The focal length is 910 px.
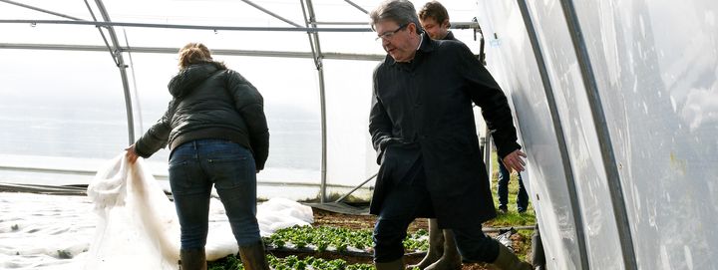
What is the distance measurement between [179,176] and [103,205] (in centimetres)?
117

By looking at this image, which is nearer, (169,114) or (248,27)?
(169,114)

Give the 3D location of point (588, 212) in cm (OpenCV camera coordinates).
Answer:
(80, 27, 318)

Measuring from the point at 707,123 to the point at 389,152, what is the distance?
3.13m

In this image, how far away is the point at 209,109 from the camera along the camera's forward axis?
5.65 meters

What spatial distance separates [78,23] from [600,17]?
8416mm

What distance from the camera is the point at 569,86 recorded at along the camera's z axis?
294 centimetres

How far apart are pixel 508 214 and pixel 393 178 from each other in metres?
5.35

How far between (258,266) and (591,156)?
3.26m

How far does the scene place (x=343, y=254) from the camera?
7668mm

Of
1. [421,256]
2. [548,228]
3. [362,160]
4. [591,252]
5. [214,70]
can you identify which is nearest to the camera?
[591,252]

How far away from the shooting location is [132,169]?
21.6ft

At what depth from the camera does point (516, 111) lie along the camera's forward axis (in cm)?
455

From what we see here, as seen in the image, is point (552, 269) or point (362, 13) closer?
point (552, 269)

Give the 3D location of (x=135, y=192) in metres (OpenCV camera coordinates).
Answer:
(-1.61, 0.42, 6.55)

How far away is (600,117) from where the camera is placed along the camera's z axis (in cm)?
244

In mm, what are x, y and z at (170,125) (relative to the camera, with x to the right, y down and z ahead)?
(-1239, -65, 5984)

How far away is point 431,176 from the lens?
175 inches

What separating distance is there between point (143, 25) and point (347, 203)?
11.7 ft

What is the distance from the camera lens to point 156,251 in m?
6.34

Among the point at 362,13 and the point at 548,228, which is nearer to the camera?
the point at 548,228

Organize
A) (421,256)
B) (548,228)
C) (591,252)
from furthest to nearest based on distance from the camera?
(421,256) → (548,228) → (591,252)

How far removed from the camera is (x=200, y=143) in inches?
219
